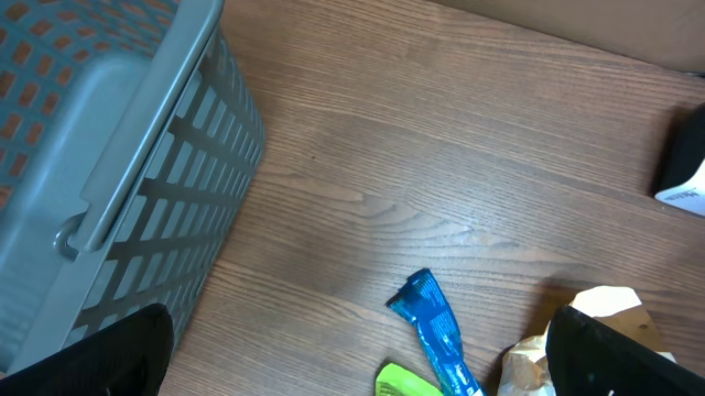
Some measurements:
From the camera, how far is the spot at pixel (432,128)? Use a full sentence. The z-distance from the camera to the spot at pixel (432,128) is 0.428 m.
how about the spot at pixel (639,208), is it farther than 0.9 m from the camera no
What is the direct line distance between the spot at pixel (455,68) and the spot at pixel (205,58)? Use a full sentence. The straight-line distance between the spot at pixel (455,68) and the spot at pixel (205,58) is 0.328 m.
How far would I have to move to get from the spot at pixel (432,128) to the spot at pixel (355,263) in a straight line? Use a full sentence. The direct distance between the spot at pixel (432,128) and the spot at pixel (355,263) works out to 0.185 m.
how far is it the spot at pixel (531,376) to the spot at pixel (541,173)
Use a full sentence. The real-world distance between the spot at pixel (531,376) and the spot at pixel (541,173) is approximately 0.222 m.
